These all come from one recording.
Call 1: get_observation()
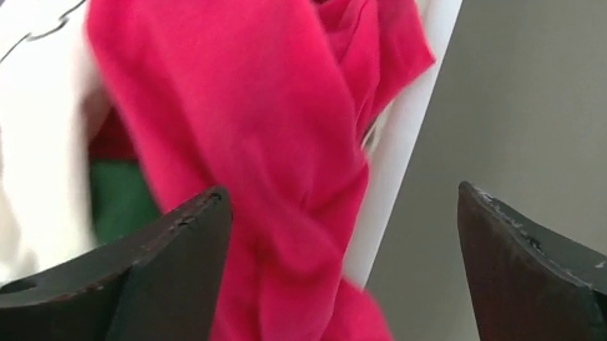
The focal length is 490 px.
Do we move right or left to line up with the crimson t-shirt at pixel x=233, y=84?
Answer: Left.
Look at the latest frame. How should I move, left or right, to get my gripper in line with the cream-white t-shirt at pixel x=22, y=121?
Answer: Left.
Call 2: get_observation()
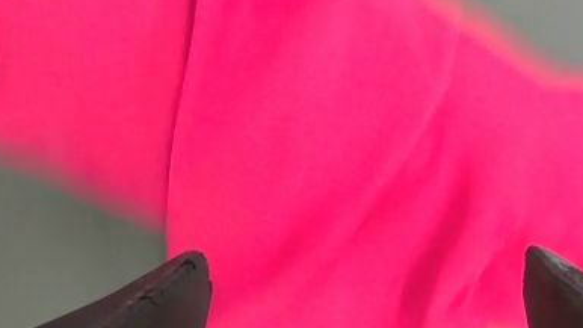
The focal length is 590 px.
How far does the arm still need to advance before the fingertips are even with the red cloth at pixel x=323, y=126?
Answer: 4.8 inches.
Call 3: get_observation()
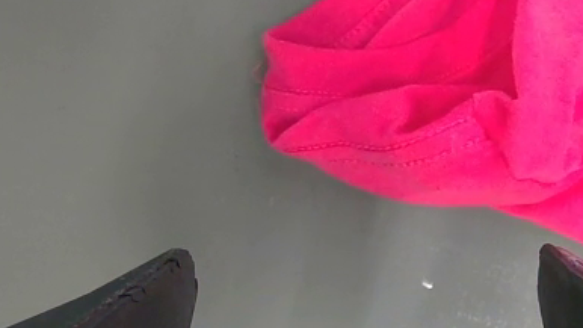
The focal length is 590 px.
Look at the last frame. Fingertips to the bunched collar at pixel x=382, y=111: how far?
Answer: 2.7 inches.
